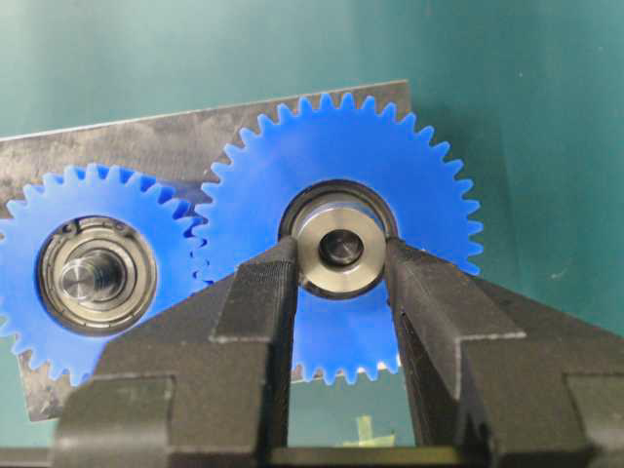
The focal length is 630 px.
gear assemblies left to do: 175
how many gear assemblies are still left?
There are 175 gear assemblies left to do.
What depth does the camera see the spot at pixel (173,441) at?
It's about 69 mm away.
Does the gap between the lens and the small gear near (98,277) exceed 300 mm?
No
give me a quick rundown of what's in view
Two blue toothed gears sit side by side over a grey metal plate on a green surface. The left one has a bearing and a metal stud in its middle, and the right one has a round metal piece at its centre. Dark gripper fingers reach in from the bottom, one on each side of that metal piece.
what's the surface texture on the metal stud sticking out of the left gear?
ridged, like screw threads
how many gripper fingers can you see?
There are two gripper fingers in view.
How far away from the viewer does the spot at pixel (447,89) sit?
244 mm from the camera.
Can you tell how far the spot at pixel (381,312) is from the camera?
183 mm from the camera.
